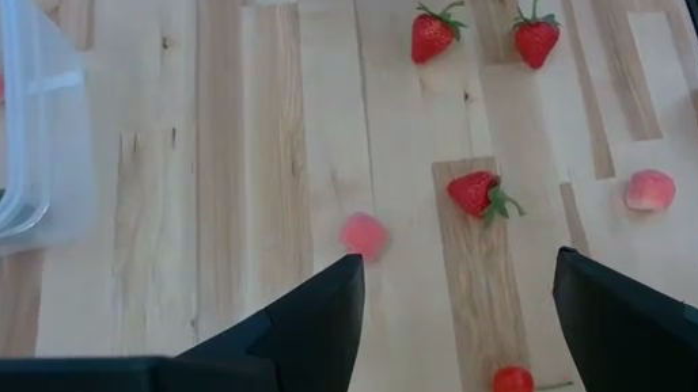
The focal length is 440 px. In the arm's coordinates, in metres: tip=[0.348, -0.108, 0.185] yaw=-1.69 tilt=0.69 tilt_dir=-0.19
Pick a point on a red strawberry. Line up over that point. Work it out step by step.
Red strawberry: pixel (537, 31)
Where the gripper would land: (414, 319)
Error right in the picture ≈ 0.086 m
Error up in the picture ≈ 0.199 m
Picture right, in the arm's axes = (cos(yaw), sin(yaw)) = (cos(-1.69), sin(-1.69)) = (-0.119, -0.993)
Picture up, in the arm's axes = (-sin(yaw), cos(yaw)) = (0.993, -0.119)
Move = error right * picture right + error up * picture up = 0.086 * (-0.119, -0.993) + 0.199 * (0.993, -0.119) = (0.187, -0.109) m
Goal = tip + move = (0.348, -0.108) + (0.187, -0.109) = (0.535, -0.217) m
Distance to move = sqrt(0.187^2 + (-0.109)^2) = 0.216 m
Lined up before moving (within 0.02 m)? 0.216 >= 0.02, so no
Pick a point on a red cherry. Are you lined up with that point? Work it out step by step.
Red cherry: pixel (512, 379)
Where the gripper would land: (414, 319)
Error right in the picture ≈ 0.059 m
Error up in the picture ≈ -0.035 m
Picture right, in the arm's axes = (cos(yaw), sin(yaw)) = (cos(-1.69), sin(-1.69)) = (-0.119, -0.993)
Picture up, in the arm's axes = (-sin(yaw), cos(yaw)) = (0.993, -0.119)
Move = error right * picture right + error up * picture up = 0.059 * (-0.119, -0.993) + (-0.035) * (0.993, -0.119) = (-0.042, -0.054) m
Goal = tip + move = (0.348, -0.108) + (-0.042, -0.054) = (0.306, -0.162) m
Distance to move = sqrt((-0.042)^2 + (-0.054)^2) = 0.068 m
Lined up (within 0.02 m)? 0.068 >= 0.02, so no
